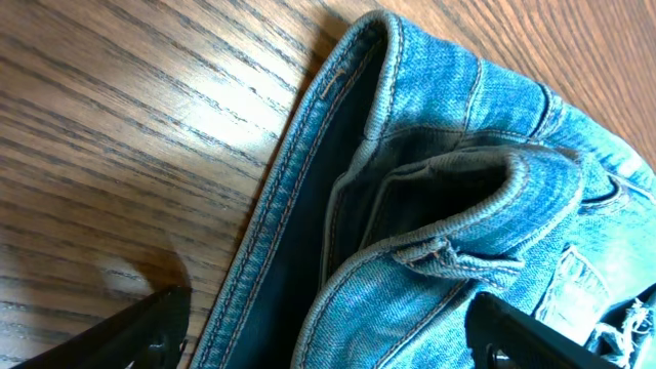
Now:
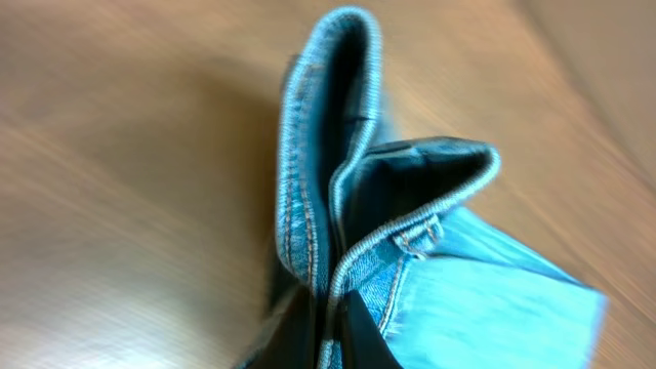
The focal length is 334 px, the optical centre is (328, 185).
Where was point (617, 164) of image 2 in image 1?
out of view
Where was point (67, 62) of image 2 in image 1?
out of view
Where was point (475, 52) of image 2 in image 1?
out of view
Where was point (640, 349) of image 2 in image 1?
out of view
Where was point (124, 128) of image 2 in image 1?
out of view
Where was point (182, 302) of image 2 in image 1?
out of view
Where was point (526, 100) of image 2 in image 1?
out of view
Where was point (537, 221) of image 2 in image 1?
out of view
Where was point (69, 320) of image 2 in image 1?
out of view
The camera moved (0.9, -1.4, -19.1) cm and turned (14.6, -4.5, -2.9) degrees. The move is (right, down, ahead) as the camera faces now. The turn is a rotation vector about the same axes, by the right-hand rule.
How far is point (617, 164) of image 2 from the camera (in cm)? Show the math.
In image 1: out of view, so can't triangulate
Depth by eye: about 45.4 cm
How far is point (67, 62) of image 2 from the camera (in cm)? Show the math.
In image 1: out of view, so can't triangulate
Depth by eye: about 21.8 cm
